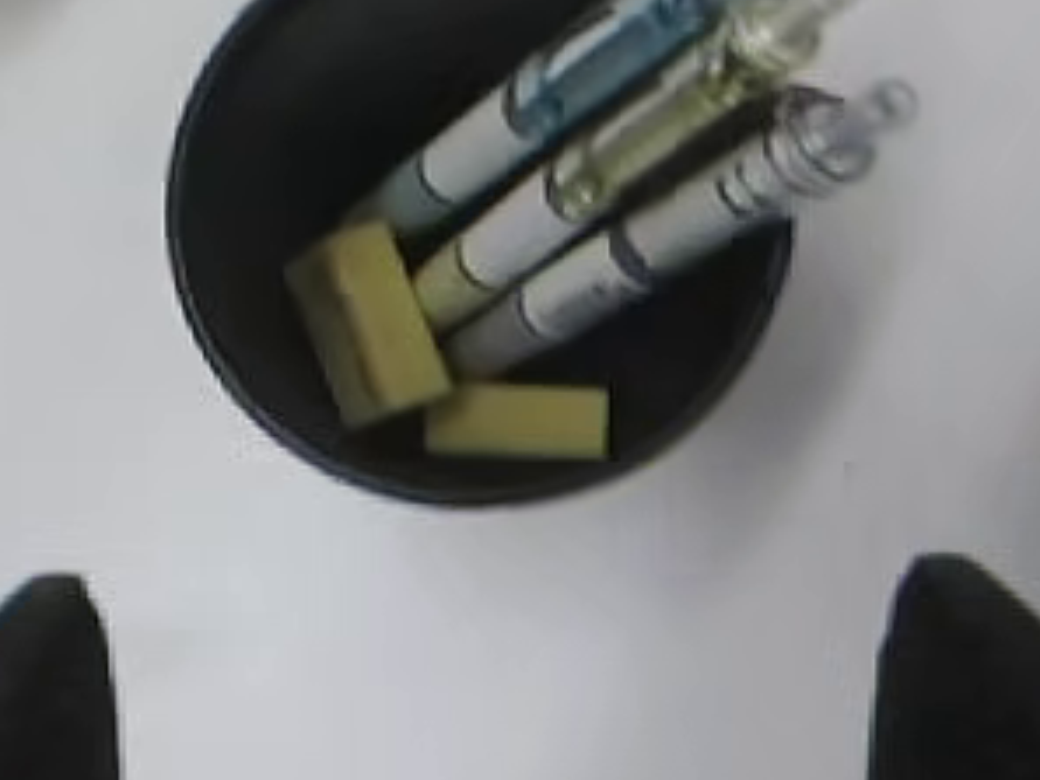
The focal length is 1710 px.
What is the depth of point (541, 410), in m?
0.287
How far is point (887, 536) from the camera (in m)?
0.311
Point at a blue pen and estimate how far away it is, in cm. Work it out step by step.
Location: (674, 1)
Endpoints: (563, 35), (618, 103)
Size in pixels = √((618 - 563)² + (103 - 35)²) = 87 px
Physical size ≈ 1.2 cm
Distance = focal length × physical size / size in pixels = 1710 × 1.2 / 87 = 23.6 cm
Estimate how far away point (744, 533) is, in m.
0.312
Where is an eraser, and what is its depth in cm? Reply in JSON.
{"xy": [488, 421], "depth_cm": 29.0}
